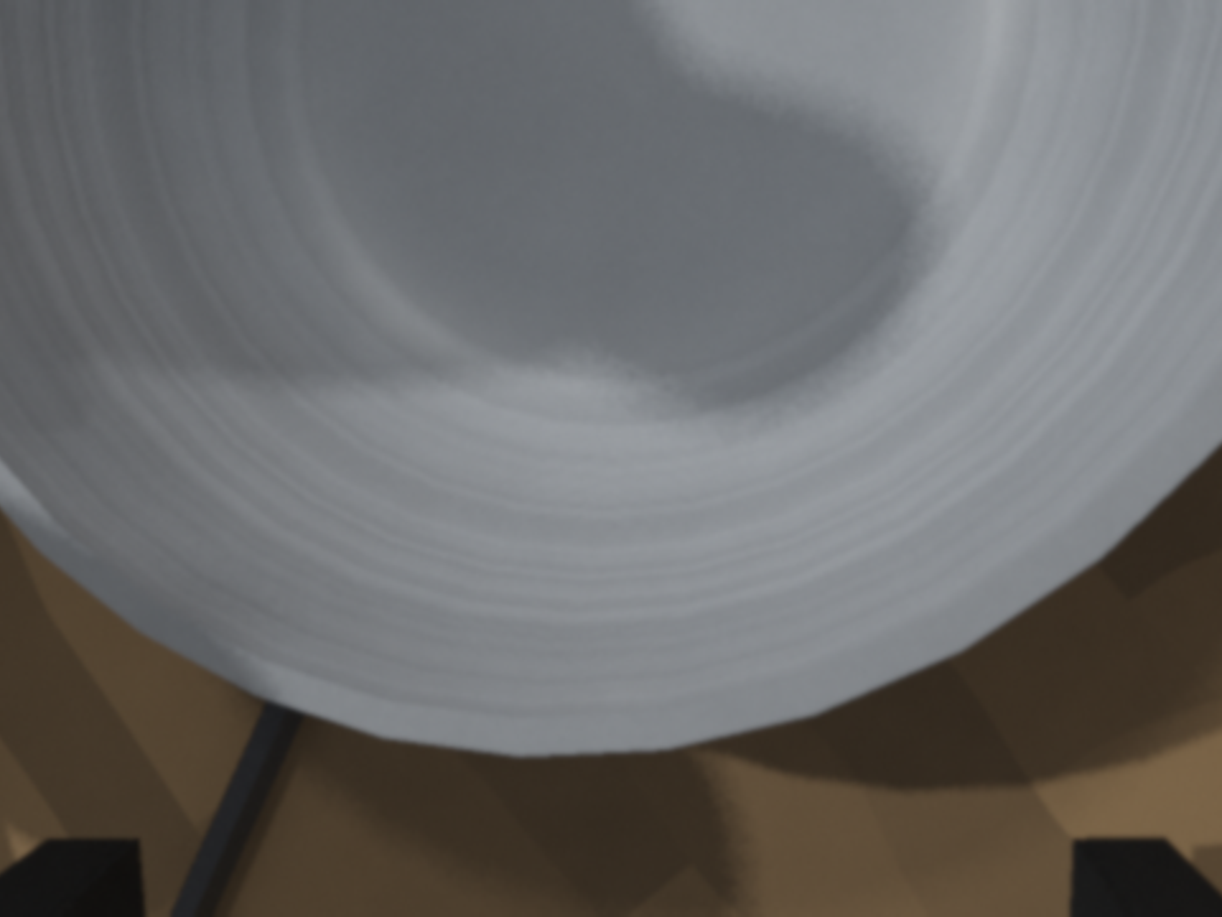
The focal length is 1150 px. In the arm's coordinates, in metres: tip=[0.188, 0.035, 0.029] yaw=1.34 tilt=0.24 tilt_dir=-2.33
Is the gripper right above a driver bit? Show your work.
Driver bit: at (238, 811)
Spot straight below the gripper: (674, 816)
Gap right in the picture ≈ -0.051 m
Gap up in the picture ≈ -0.002 m
Picture right, in the arm's axes = (cos(yaw), sin(yaw)) = (cos(1.34), sin(1.34)) = (0.229, 0.973)
Picture up, in the arm's axes = (-sin(yaw), cos(yaw)) = (-0.973, 0.229)
Move = gap right × picture right + gap up × picture up = -0.051 × (0.229, 0.973) + (-0.002) × (-0.973, 0.229) = (-0.010, -0.050) m
New position = tip + move = (0.188, 0.035) + (-0.010, -0.050) = (0.178, -0.015) m
Length of the move = √((-0.010)² + (-0.050)²) = 0.051 m
Lined up (within 0.02 m)? 0.051 ≥ 0.02, so no
